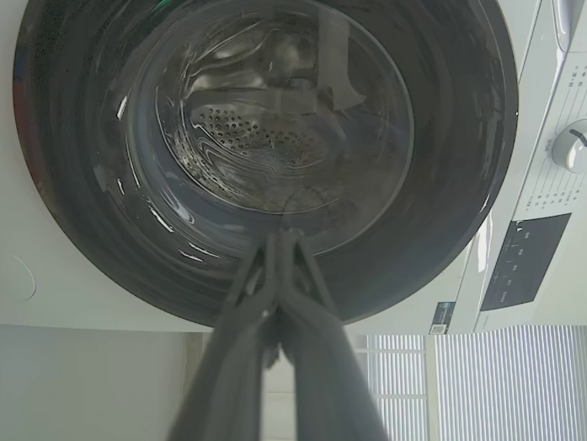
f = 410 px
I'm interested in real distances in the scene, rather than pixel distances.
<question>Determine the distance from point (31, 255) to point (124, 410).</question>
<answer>802 millimetres.</answer>
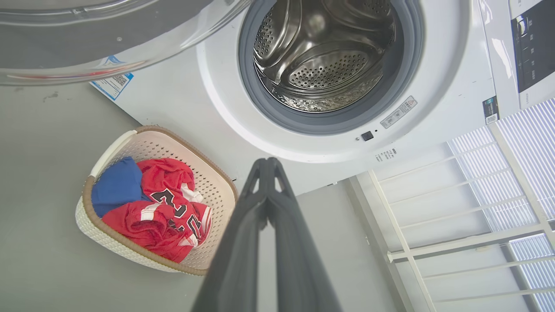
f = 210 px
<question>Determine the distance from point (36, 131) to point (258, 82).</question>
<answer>459 millimetres.</answer>
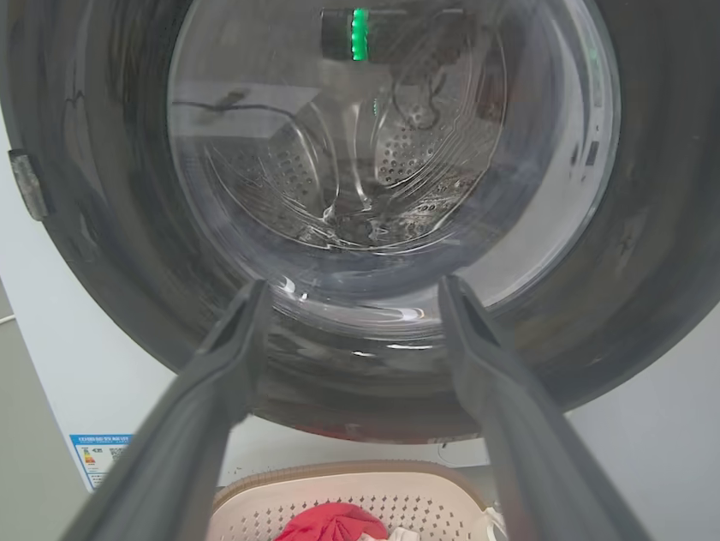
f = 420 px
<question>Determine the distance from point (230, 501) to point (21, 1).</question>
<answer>433 millimetres.</answer>
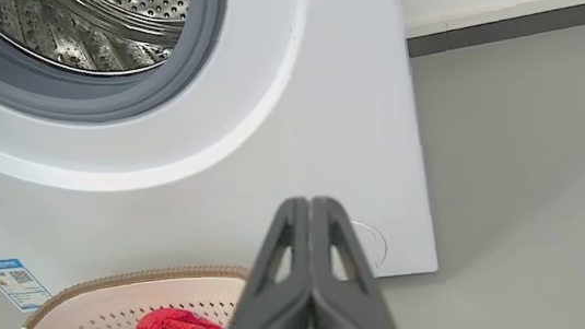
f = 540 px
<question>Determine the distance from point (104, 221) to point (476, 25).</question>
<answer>788 millimetres.</answer>
